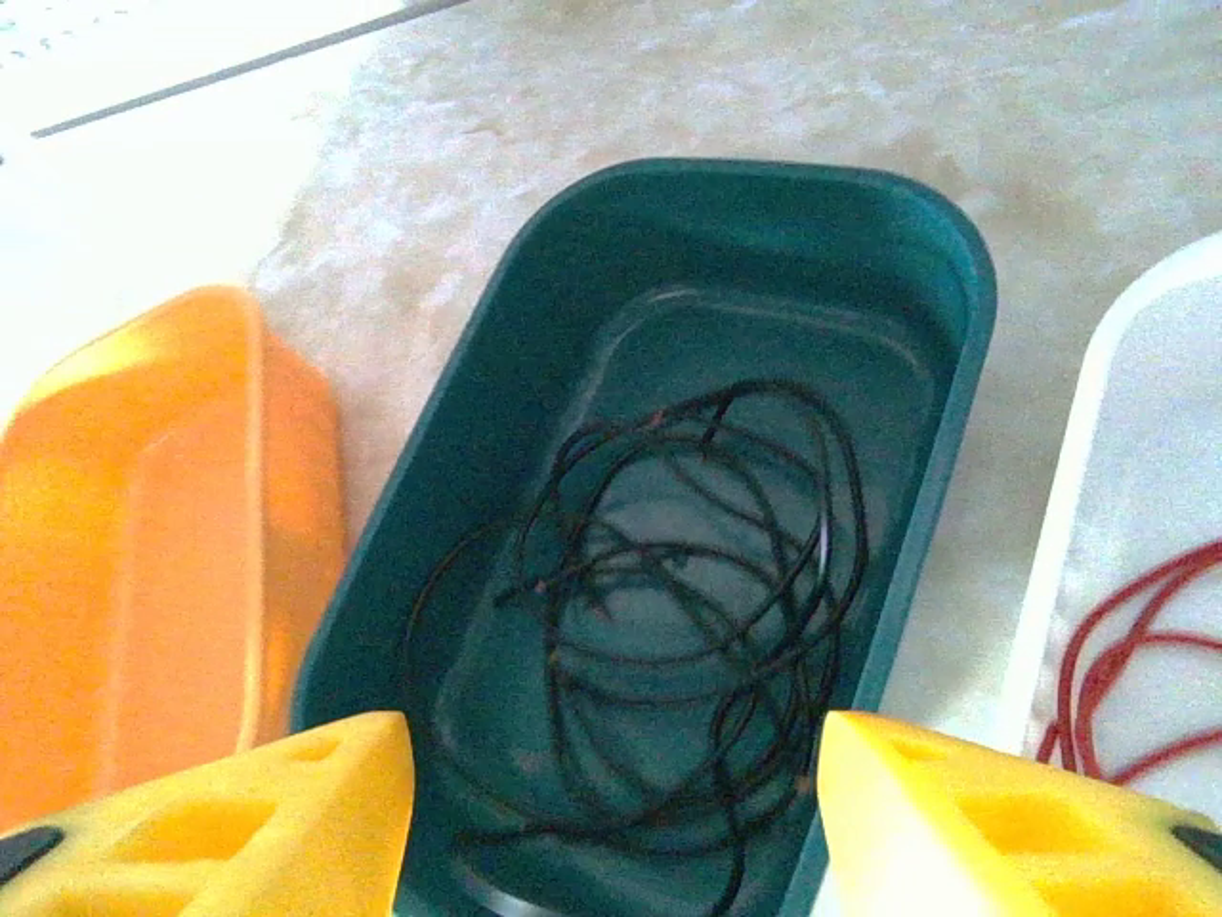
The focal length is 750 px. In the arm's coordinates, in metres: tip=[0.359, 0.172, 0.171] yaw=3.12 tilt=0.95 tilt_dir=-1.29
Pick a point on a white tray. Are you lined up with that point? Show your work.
White tray: at (1070, 497)
Spot straight below the gripper: (816, 789)
Offset right in the image ≈ 0.074 m
Offset up in the image ≈ 0.059 m
Image right, in the arm's axes = (cos(yaw), sin(yaw)) = (cos(3.12), sin(3.12)) = (-1.000, 0.022)
Image up, in the arm's axes = (-sin(yaw), cos(yaw)) = (-0.022, -1.000)
Move = offset right × image right + offset up × image up = 0.074 × (-1.000, 0.022) + 0.059 × (-0.022, -1.000) = (-0.075, -0.057) m
Goal = tip + move = (0.359, 0.172) + (-0.075, -0.057) = (0.284, 0.115) m
Length of the move = √((-0.075)² + (-0.057)²) = 0.094 m
Lined up (within 0.02 m)? 0.094 ≥ 0.02, so no
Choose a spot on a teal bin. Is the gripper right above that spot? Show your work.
Teal bin: at (955, 287)
Spot straight below the gripper: (816, 789)
Offset right in the image ≈ 0.063 m
Offset up in the image ≈ 0.134 m
Image right, in the arm's axes = (cos(yaw), sin(yaw)) = (cos(3.12), sin(3.12)) = (-1.000, 0.022)
Image up, in the arm's axes = (-sin(yaw), cos(yaw)) = (-0.022, -1.000)
Move = offset right × image right + offset up × image up = 0.063 × (-1.000, 0.022) + 0.134 × (-0.022, -1.000) = (-0.066, -0.133) m
Goal = tip + move = (0.359, 0.172) + (-0.066, -0.133) = (0.293, 0.039) m
Length of the move = √((-0.066)² + (-0.133)²) = 0.148 m
Lined up (within 0.02 m)? 0.148 ≥ 0.02, so no
